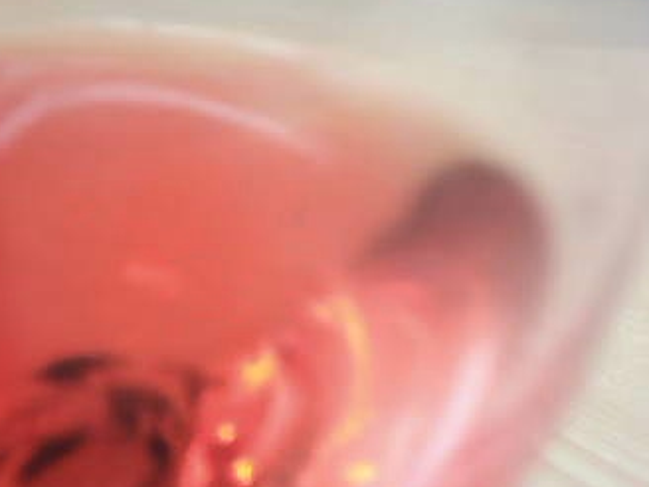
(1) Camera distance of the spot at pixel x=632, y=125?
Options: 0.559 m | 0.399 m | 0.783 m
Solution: 0.399 m
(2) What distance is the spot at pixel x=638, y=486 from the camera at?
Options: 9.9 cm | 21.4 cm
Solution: 21.4 cm
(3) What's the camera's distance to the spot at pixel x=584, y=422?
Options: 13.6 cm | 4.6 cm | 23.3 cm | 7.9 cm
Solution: 23.3 cm
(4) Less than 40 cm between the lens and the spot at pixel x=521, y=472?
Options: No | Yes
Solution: Yes
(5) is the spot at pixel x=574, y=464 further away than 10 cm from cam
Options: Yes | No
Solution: Yes
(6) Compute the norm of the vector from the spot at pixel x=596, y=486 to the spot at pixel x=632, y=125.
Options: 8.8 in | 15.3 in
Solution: 8.8 in
